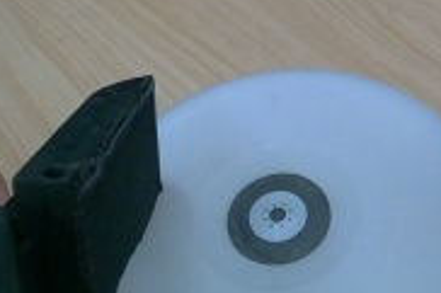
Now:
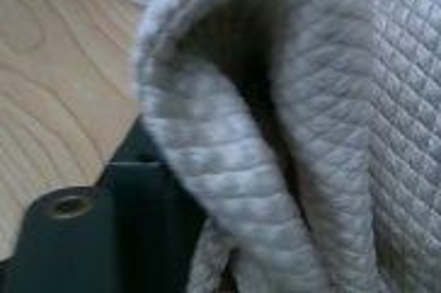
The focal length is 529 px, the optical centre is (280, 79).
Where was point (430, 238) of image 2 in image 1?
out of view
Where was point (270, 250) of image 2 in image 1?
out of view
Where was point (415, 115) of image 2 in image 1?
out of view
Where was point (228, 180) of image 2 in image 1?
out of view
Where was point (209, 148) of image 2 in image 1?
out of view
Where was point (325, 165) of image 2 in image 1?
out of view
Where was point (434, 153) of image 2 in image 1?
out of view
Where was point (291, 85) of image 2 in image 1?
out of view
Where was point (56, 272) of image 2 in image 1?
on the gripper
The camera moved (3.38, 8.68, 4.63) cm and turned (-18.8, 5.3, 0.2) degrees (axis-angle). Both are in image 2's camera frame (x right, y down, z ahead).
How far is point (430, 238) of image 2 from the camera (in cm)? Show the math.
Match in image 1: out of view, so can't triangulate
Estimated depth ≈ 8.1 cm
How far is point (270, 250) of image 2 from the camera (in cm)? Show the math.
Match in image 1: out of view, so can't triangulate
Estimated depth ≈ 7.2 cm
